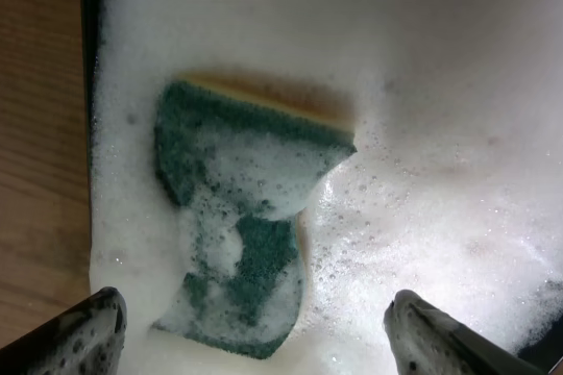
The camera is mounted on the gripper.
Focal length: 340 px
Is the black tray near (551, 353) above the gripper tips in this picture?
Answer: No.
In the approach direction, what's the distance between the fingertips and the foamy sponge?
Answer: The gripper's remaining advance to be level with the foamy sponge is 6.4cm.
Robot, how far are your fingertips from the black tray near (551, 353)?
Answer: Distance from the fingertips to the black tray: 19.1cm.
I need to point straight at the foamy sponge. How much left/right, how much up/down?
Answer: In the wrist camera view, aligning the jaws with the foamy sponge takes a move of 0.3cm to the left and 2.4cm up.
